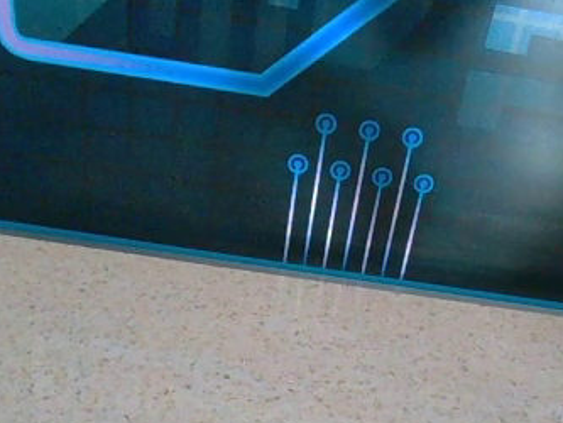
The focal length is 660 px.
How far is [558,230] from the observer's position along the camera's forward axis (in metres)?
0.581

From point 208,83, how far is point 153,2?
73mm

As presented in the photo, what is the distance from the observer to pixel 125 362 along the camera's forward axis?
0.451 meters

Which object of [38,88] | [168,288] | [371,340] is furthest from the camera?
[38,88]

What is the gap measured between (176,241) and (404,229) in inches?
8.31

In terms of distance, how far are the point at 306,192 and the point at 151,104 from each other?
15.0 cm

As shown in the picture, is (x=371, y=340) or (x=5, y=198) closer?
(x=371, y=340)

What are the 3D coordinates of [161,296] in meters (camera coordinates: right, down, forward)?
(-0.094, 0.068, 0.527)

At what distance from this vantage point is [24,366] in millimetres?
438

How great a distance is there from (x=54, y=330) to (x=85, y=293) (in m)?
0.050

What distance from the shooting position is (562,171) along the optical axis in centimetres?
55.7

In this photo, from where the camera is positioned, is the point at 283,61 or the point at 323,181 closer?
the point at 283,61

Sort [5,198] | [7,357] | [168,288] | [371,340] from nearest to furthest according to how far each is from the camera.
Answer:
1. [7,357]
2. [371,340]
3. [168,288]
4. [5,198]

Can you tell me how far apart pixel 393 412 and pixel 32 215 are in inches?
15.11

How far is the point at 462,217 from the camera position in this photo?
1.917 ft

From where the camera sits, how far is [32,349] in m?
0.454

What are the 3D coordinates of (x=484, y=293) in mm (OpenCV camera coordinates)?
(191, 77, 603)

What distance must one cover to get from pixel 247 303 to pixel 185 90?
18.3cm

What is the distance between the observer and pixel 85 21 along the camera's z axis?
1.800ft

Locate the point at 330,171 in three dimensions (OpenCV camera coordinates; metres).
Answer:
(0.043, -0.034, 0.579)

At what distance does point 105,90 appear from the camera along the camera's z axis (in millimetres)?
571

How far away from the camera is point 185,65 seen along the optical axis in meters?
0.555

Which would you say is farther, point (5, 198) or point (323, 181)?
point (5, 198)
